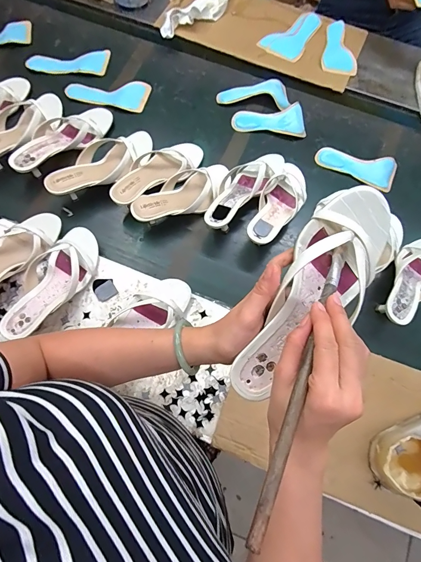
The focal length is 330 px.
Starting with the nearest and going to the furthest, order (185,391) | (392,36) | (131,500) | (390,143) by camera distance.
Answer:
1. (131,500)
2. (185,391)
3. (390,143)
4. (392,36)

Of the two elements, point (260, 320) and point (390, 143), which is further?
point (390, 143)

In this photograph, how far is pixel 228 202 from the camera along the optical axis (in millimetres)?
685

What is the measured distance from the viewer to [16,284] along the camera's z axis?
24.81 inches

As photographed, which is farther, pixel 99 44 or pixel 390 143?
pixel 99 44

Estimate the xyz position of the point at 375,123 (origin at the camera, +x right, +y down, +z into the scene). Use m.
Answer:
(0.418, -0.398, 0.841)

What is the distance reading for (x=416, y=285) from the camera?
0.652 meters

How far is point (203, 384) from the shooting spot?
593 mm

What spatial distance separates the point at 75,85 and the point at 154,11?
0.356 meters

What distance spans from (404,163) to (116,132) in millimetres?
687

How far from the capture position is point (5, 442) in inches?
8.13

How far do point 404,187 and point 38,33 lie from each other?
40.95 inches

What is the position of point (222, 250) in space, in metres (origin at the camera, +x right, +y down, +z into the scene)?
(0.025, -0.066, 0.712)

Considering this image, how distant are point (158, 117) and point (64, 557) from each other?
0.835 metres

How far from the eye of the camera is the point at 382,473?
1.759ft

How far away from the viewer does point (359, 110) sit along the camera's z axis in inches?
33.78

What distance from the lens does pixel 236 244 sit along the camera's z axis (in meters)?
0.714

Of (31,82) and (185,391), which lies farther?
(31,82)

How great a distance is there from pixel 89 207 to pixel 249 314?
54.0cm

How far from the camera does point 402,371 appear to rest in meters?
0.604

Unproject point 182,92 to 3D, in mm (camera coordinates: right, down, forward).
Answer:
(-72, -486, 857)

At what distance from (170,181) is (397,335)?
55.9 centimetres

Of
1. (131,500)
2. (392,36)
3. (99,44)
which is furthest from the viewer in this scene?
(392,36)
